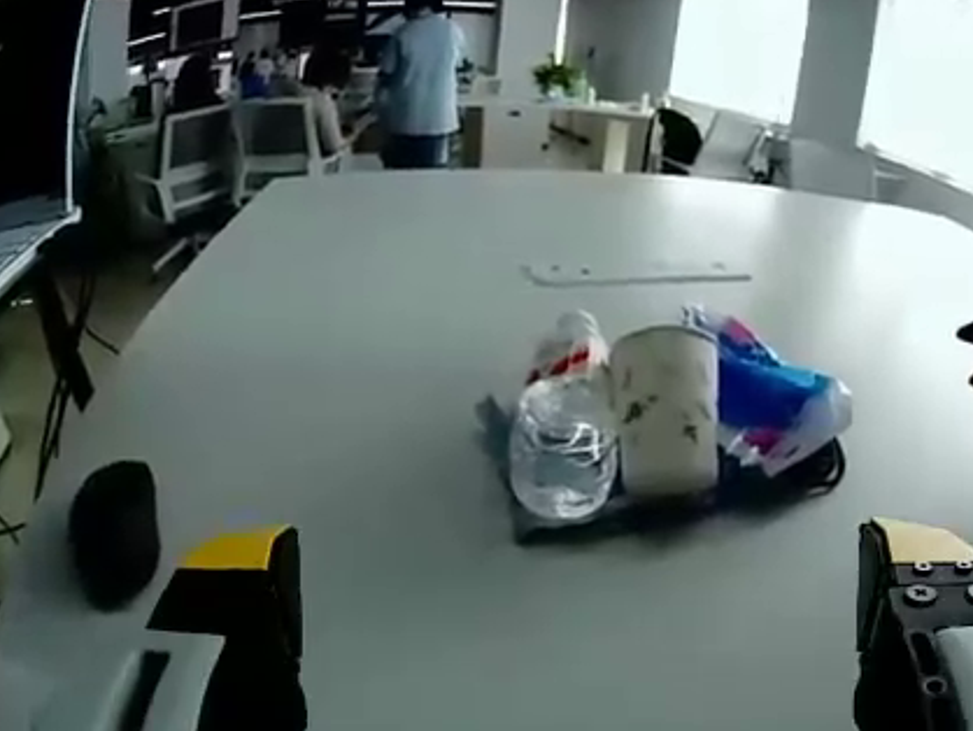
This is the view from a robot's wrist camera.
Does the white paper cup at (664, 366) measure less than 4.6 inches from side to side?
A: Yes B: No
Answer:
A
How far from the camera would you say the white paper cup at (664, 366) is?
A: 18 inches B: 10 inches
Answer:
B
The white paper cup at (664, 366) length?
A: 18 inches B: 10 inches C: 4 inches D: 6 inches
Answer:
C
